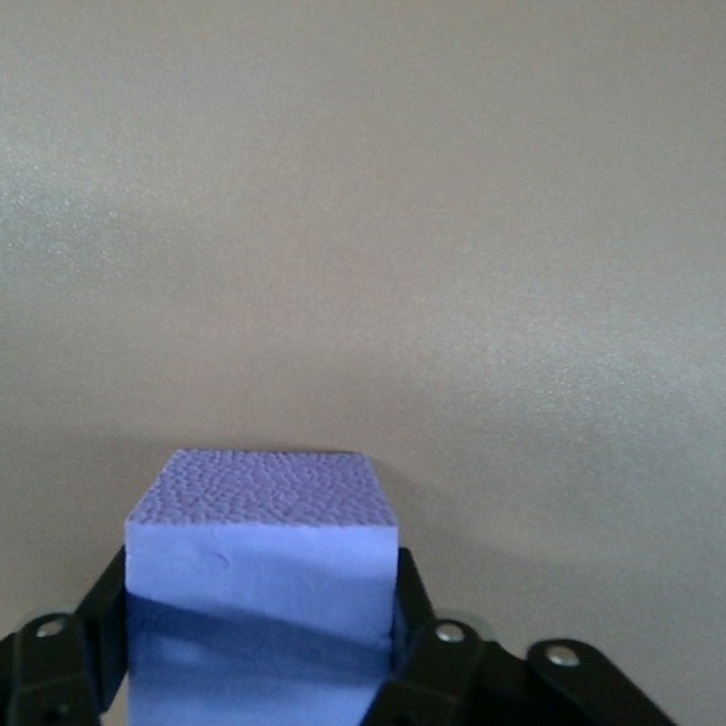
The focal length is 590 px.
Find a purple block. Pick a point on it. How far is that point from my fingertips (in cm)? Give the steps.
Where the fingertips would meet: pixel (265, 591), depth ≈ 16.4 cm
Purple block: pixel (262, 552), depth ≈ 12.4 cm
Ahead = object depth - fingertip depth = 12.4 - 16.4 = -4.0 cm
Right of the fingertips ≈ 0.2 cm
Down from the fingertips ≈ -2.4 cm
Total distance = √(ahead² + right² + down²) = √((-4.0)² + 0.2² + (-2.4)²) = 4.7 cm
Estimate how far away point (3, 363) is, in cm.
17.8
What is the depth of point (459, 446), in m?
0.18
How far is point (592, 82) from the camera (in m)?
0.17
